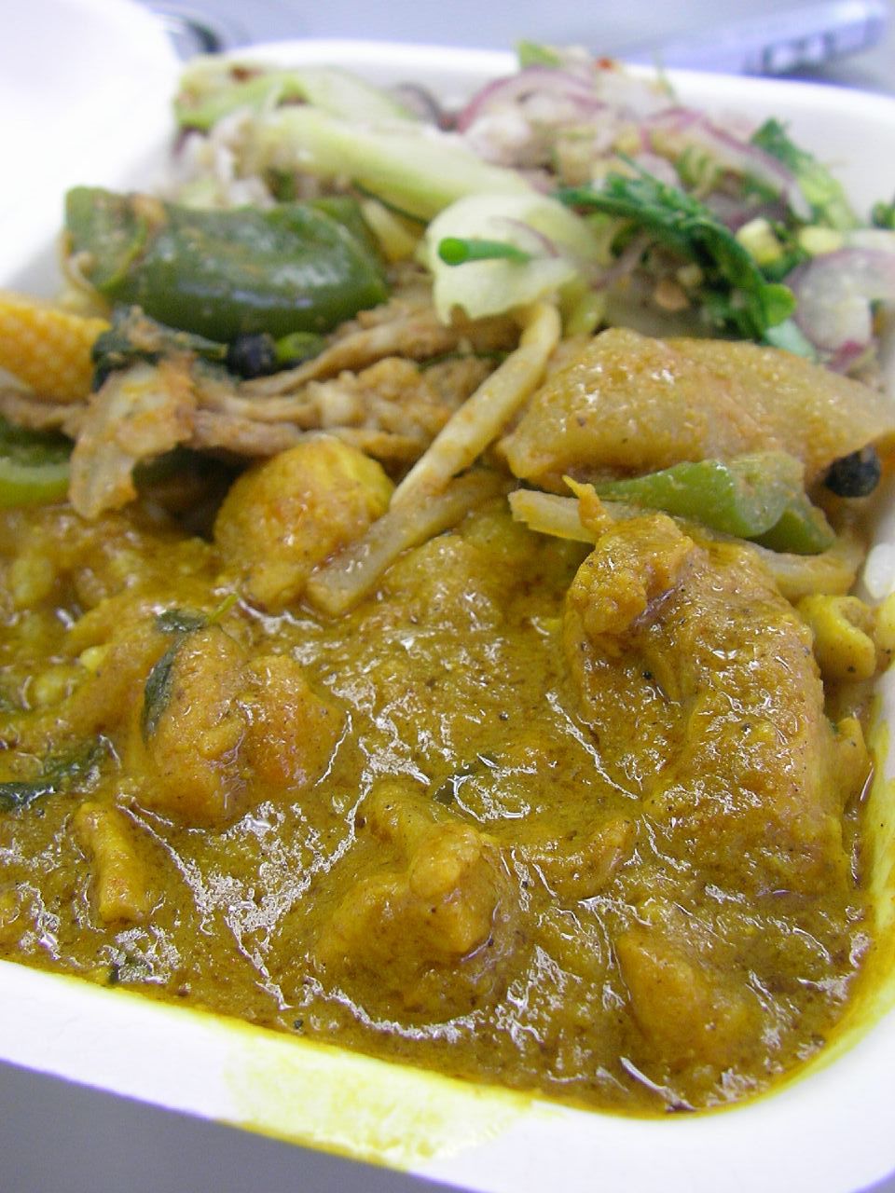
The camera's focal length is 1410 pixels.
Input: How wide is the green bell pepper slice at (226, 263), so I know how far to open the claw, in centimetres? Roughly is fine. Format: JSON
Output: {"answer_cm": 2}
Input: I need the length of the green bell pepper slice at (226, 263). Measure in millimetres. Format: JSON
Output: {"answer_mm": 52}
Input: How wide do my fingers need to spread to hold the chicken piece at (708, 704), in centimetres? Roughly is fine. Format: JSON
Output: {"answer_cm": 3}
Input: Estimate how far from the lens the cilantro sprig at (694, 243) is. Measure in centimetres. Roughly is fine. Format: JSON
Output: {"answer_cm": 22}
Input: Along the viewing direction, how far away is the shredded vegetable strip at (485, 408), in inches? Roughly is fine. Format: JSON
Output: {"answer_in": 8}
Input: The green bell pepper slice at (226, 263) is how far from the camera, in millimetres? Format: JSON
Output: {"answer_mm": 225}
